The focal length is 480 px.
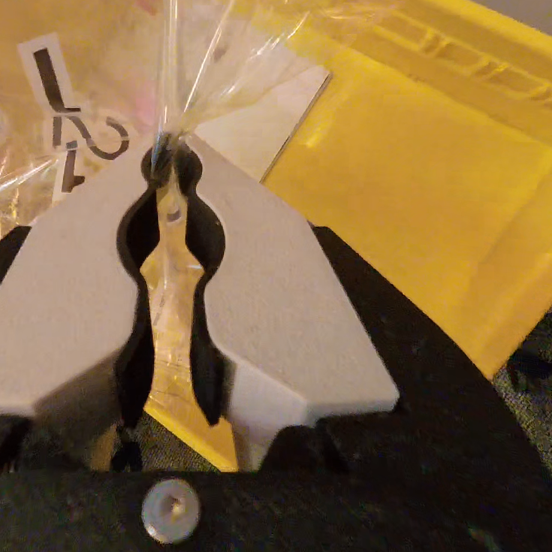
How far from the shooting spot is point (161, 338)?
0.520ft

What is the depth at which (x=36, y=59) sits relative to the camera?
0.13 metres

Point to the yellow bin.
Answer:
(433, 166)

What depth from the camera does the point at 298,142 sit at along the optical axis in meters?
0.29

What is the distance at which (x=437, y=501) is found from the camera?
0.07 m

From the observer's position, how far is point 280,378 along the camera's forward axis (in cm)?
7.3

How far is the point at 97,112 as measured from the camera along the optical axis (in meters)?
0.14

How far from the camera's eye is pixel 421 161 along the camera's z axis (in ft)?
0.93

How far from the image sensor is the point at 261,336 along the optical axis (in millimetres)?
77
